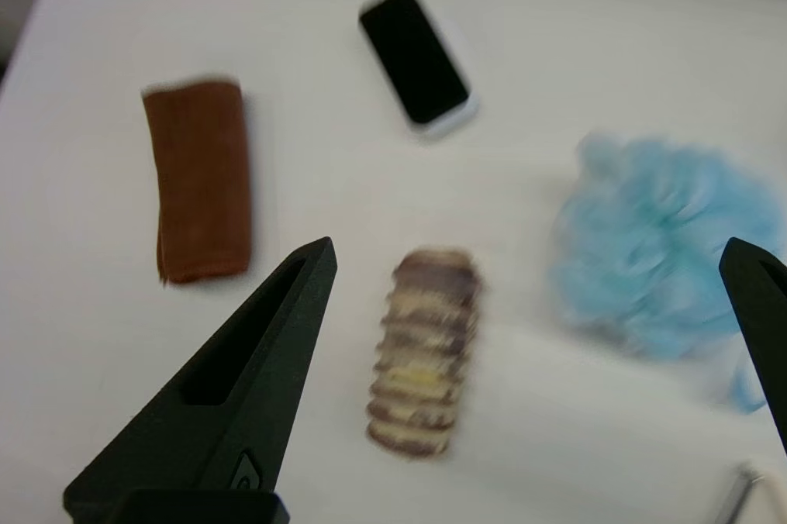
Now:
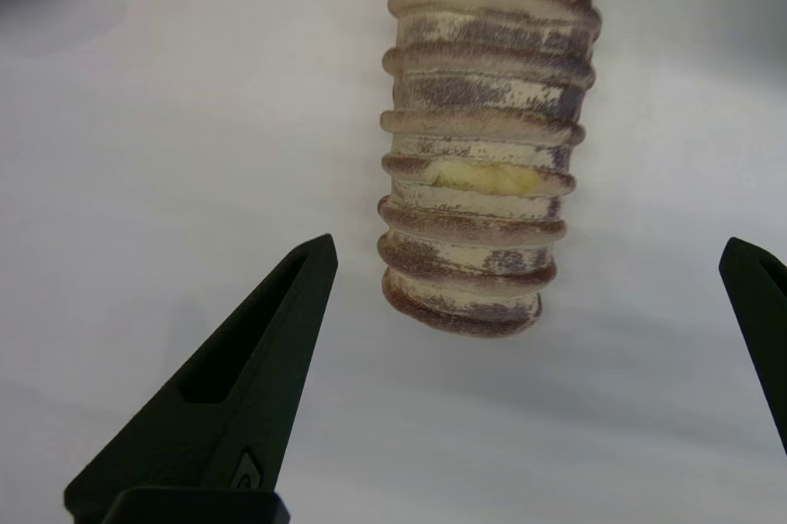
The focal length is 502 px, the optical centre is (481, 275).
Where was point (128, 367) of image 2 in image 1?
hidden
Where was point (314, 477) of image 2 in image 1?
out of view
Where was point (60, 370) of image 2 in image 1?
hidden
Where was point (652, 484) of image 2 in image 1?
out of view
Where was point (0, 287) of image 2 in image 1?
hidden
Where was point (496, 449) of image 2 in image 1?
out of view
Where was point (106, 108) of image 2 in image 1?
hidden
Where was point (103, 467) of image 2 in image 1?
on the gripper
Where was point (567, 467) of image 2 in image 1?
out of view
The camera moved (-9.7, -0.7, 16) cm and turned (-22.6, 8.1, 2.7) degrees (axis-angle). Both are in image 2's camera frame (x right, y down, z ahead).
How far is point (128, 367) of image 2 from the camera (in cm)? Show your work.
Same point in image 1: hidden, so can't triangulate
Depth by eye ≈ 25.3 cm
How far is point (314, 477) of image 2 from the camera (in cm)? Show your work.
Same point in image 1: out of view, so can't triangulate
Depth by eye ≈ 25.6 cm
